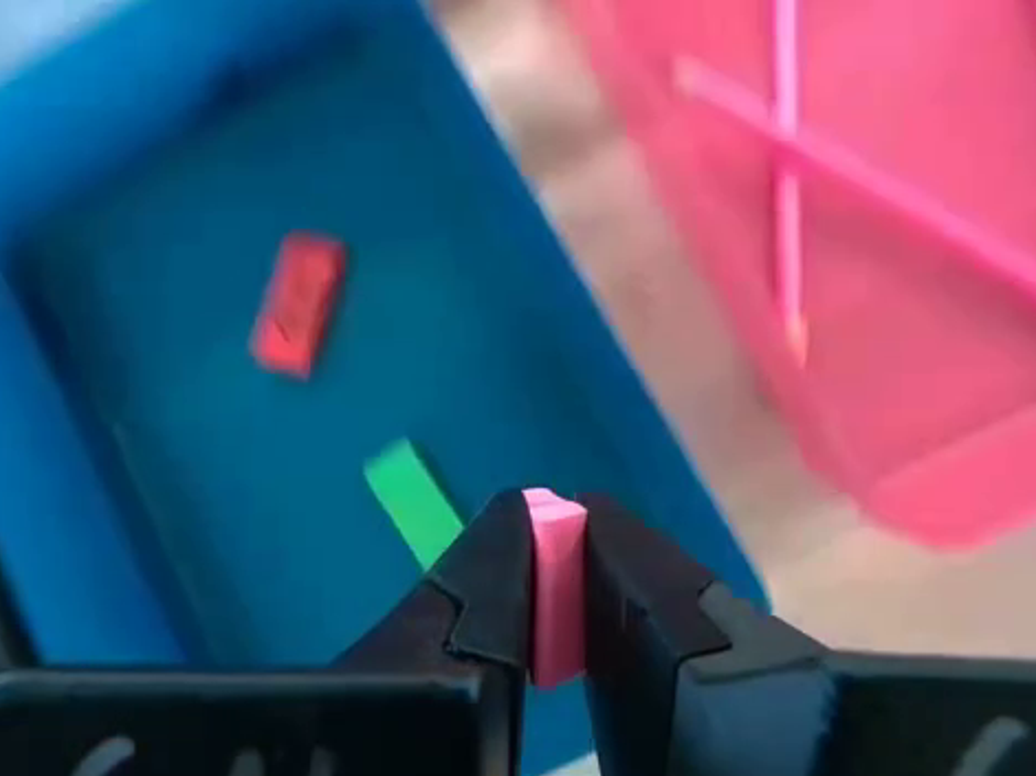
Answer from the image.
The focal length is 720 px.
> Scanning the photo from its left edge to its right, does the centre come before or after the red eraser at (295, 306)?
After
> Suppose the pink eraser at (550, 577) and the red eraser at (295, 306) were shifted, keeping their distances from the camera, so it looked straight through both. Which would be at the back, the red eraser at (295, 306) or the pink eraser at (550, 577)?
The red eraser
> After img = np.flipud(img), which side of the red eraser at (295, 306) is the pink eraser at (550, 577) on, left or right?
Right
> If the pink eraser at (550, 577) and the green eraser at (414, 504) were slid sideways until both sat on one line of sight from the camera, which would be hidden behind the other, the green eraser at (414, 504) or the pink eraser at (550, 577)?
The green eraser
